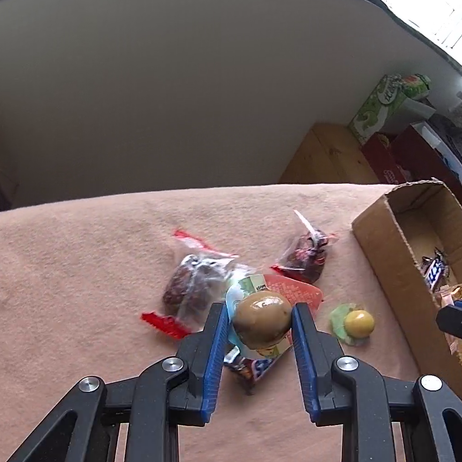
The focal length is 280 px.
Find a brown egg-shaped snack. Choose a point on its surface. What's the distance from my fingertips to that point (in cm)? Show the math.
Where the fingertips would meet: at (258, 311), depth ≈ 13.1 cm
Brown egg-shaped snack: at (261, 321), depth ≈ 11.3 cm
Ahead = object depth - fingertip depth = 11.3 - 13.1 = -1.8 cm
Right of the fingertips ≈ 0.1 cm
Down from the fingertips ≈ 0.0 cm
Distance = √(ahead² + right² + down²) = √((-1.8)² + 0.1² + 0.0²) = 1.8 cm
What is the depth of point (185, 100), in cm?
61.7
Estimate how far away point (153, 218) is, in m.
0.23
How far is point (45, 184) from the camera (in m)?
0.65
